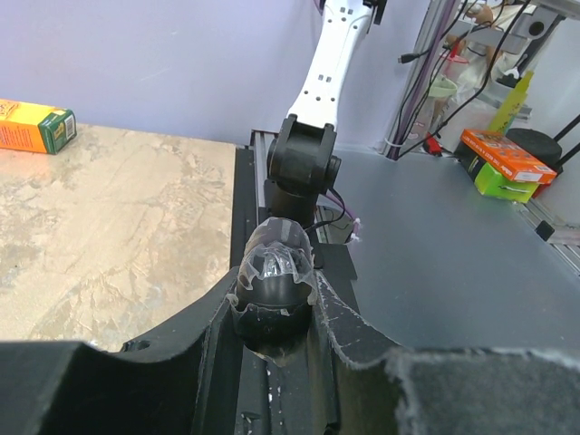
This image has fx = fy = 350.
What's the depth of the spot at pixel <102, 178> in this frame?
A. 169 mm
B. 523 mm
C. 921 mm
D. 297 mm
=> B
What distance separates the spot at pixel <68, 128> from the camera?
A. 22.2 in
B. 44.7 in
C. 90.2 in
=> A
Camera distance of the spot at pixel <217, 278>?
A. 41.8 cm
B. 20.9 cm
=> A
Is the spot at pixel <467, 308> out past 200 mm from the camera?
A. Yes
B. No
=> A
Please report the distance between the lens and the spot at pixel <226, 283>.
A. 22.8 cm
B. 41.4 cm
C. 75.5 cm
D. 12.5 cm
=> D
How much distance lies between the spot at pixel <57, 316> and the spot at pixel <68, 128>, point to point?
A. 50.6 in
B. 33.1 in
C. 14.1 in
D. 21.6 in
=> C
